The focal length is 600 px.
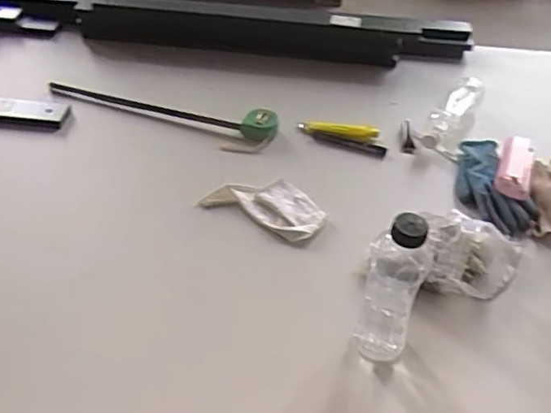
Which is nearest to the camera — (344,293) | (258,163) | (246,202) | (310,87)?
(344,293)

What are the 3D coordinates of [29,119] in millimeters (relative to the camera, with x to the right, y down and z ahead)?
(-481, -171, 1166)

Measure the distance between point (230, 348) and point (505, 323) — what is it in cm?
38.9

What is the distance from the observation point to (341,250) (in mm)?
933

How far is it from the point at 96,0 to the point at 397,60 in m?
0.74

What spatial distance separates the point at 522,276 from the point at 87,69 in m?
1.06

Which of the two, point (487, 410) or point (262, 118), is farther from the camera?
point (262, 118)

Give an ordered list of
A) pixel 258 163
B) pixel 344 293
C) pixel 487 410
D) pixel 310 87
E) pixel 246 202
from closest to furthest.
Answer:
pixel 487 410 < pixel 344 293 < pixel 246 202 < pixel 258 163 < pixel 310 87

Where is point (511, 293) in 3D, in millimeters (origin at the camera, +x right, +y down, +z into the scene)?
(347, 129, 893)

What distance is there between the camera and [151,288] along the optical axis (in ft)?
3.03

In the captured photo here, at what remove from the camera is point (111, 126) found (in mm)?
1198

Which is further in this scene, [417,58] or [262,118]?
[417,58]

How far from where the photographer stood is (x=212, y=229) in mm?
979

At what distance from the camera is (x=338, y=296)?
89.0 cm

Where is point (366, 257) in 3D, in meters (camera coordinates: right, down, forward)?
(0.137, 0.077, 0.910)

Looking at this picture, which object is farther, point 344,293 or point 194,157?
point 194,157

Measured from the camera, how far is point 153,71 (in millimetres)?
1386

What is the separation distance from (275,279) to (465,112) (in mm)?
545

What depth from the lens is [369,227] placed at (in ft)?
3.14

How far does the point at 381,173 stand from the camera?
1103 mm

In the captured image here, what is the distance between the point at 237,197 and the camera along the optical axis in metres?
1.01

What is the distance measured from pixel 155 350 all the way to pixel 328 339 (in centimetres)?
23.8

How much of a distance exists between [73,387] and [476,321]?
1.825 ft
